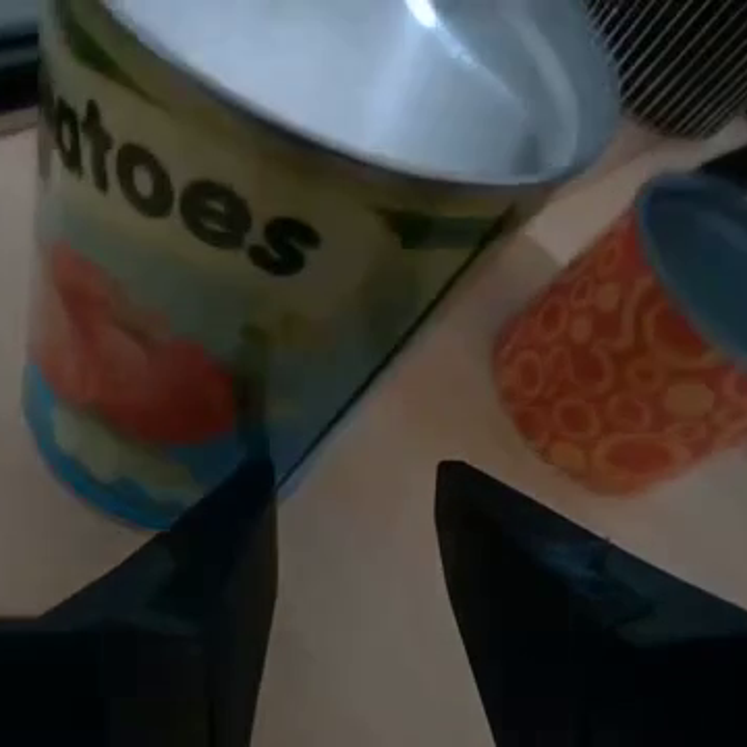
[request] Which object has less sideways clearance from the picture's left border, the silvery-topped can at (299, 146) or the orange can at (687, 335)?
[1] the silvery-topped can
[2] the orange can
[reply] [1]
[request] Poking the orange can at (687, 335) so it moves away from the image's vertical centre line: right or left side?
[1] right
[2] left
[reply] [2]
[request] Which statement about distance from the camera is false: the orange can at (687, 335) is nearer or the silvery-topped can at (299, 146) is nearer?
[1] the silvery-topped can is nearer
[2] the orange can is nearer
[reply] [2]
